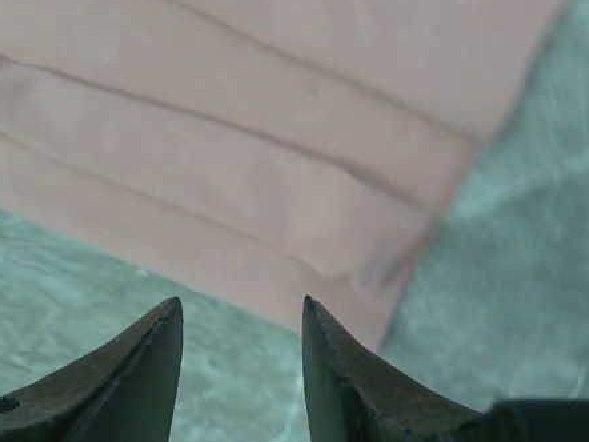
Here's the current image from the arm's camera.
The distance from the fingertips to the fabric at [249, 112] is 5 inches.
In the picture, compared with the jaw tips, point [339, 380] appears lower.
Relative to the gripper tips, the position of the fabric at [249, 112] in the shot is higher.
